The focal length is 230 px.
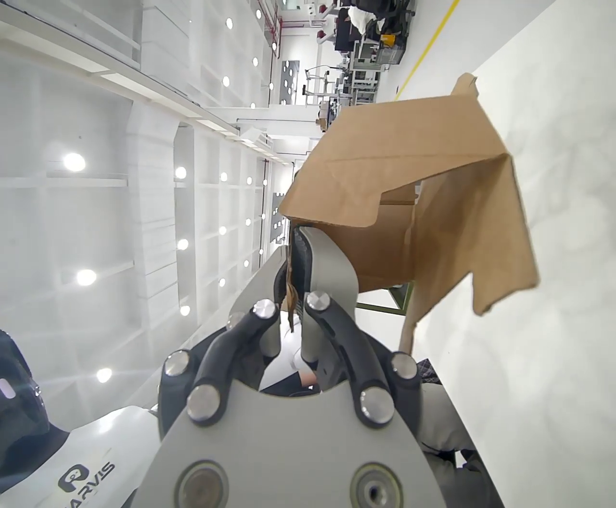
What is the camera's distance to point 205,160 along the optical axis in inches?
200.73

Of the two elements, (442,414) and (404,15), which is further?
(404,15)

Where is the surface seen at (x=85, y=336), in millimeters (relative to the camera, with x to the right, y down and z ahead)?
(-3228, 1307, 3336)

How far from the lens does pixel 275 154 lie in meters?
6.879

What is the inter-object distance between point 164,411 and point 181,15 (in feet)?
20.903

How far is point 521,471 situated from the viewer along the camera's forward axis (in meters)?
0.220

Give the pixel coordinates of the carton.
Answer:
(422,193)

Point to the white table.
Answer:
[553, 203]

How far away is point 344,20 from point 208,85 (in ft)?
10.507

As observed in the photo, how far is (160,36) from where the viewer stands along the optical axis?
3695 millimetres

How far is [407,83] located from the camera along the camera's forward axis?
8.943 ft

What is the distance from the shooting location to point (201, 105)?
475.3cm

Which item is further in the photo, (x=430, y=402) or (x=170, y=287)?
(x=170, y=287)

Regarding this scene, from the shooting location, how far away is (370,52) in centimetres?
328.7

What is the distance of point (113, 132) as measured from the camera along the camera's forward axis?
11.768ft

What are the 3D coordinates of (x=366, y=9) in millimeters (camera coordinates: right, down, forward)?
(878, -3072, 2651)

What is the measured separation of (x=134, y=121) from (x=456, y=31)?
14.729 feet

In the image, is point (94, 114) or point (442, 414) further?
point (94, 114)

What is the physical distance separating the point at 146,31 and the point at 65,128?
2132 mm
